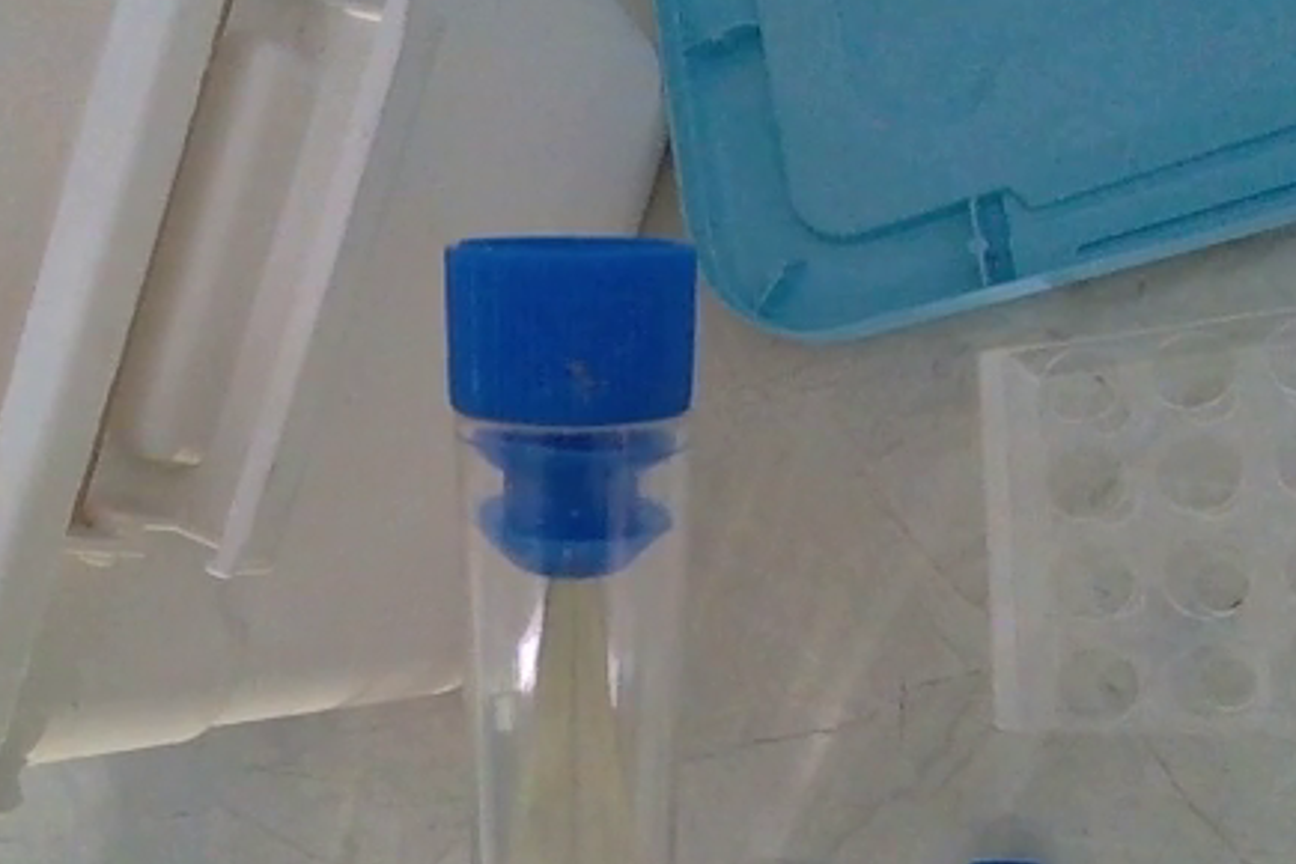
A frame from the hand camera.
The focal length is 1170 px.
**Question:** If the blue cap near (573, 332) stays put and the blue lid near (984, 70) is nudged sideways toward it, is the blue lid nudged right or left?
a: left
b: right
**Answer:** a

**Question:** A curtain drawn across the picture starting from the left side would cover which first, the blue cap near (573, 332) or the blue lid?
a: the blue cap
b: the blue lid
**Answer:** a

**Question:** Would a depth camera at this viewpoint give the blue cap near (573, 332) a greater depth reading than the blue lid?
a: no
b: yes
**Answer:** a

